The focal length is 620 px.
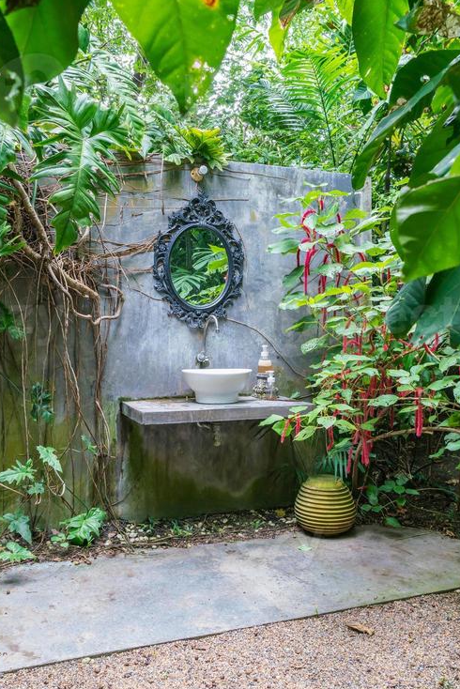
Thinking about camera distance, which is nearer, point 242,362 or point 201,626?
point 201,626

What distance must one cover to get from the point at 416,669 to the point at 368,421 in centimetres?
118

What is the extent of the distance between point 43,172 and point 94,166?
208 millimetres

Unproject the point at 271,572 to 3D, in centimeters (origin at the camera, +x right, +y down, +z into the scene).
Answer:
(19, 102, 281)

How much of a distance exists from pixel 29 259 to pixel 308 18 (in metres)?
2.39

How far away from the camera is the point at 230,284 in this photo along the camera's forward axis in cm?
360

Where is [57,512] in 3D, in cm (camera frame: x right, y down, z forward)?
(-89, 87, 318)

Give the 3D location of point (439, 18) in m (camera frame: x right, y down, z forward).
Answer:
(0.13, -0.21, 0.39)

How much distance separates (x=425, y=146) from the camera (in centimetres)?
34

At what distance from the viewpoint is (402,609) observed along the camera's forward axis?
248cm

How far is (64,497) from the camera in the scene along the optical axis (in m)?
3.20

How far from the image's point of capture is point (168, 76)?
0.78 feet

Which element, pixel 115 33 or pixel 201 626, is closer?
pixel 201 626

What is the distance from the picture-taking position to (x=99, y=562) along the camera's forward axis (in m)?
2.89

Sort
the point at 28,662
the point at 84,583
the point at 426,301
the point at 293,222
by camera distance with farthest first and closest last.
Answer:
the point at 293,222, the point at 84,583, the point at 28,662, the point at 426,301

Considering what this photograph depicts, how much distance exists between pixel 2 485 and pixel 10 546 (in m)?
0.32

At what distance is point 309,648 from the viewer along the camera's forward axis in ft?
7.15

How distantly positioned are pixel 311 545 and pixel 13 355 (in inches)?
70.2

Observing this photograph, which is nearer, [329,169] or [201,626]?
[201,626]

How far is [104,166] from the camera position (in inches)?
104

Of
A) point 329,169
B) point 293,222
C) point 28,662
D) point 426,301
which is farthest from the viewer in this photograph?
point 329,169

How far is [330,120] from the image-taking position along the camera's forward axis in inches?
160

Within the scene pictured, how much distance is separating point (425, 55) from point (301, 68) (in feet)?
11.8
